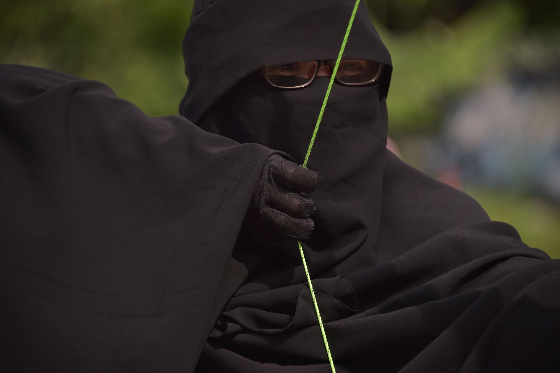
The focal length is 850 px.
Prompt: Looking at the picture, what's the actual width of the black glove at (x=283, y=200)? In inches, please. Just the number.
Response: 2.9

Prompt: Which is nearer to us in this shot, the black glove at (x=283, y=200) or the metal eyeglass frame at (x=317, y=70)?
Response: black glove

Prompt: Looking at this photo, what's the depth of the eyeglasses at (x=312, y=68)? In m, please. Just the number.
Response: 0.980

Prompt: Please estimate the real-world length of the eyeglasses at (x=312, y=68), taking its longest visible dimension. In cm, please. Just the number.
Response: 13.7

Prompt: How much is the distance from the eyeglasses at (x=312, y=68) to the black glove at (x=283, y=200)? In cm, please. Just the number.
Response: 21.5

